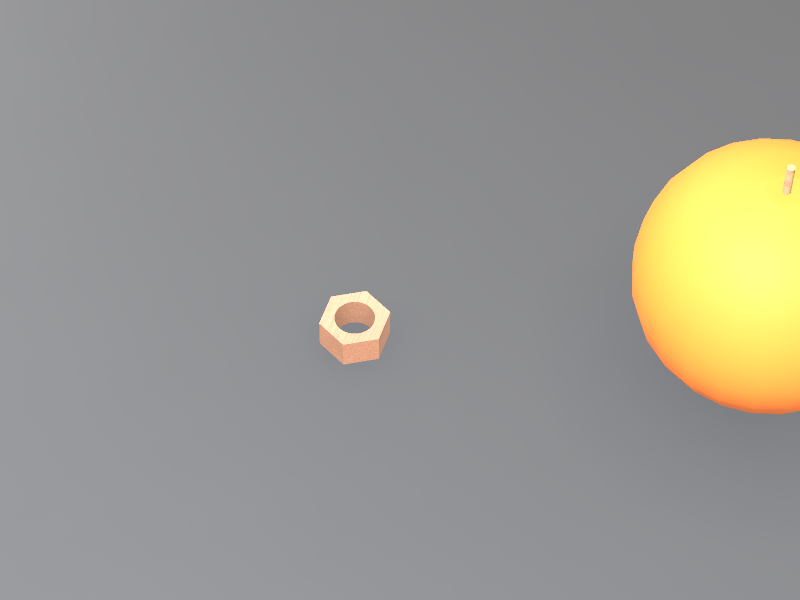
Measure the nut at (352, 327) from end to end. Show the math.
Real span ≈ 2.1 cm
Edges: (320, 333), (389, 322)
Apparent span = √((389 − 320)² + (333 − 322)²) = 70 px
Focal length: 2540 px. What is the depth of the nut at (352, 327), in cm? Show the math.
Distance from the camera = focal length × real span ÷ apparent span = 2540 × 2.1 ÷ 70 = 76.2 cm
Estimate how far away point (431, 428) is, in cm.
76.4
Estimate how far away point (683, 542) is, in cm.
73.9
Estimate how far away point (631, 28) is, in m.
0.87
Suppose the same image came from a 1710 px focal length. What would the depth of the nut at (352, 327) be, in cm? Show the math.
Distance from the camera = focal length × real span ÷ apparent span = 1710 × 2.1 ÷ 70 = 51.3 cm
